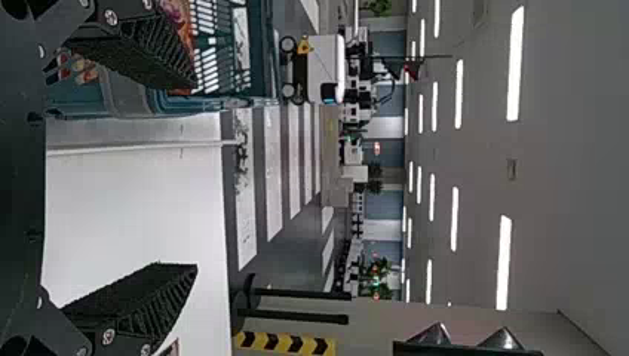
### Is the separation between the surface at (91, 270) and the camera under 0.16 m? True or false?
False

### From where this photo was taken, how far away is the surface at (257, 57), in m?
About 0.48 m.

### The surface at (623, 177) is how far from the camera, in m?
2.13 m, roughly.

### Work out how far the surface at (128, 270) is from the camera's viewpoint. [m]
It's roughly 0.41 m from the lens.

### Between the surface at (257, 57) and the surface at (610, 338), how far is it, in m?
roughly 3.05 m

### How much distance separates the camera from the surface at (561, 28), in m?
Somewhere near 2.85 m.

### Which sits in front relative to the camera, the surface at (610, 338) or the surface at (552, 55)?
The surface at (610, 338) is nearer the lens.

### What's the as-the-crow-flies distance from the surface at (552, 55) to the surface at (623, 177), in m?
I get 1.43 m.

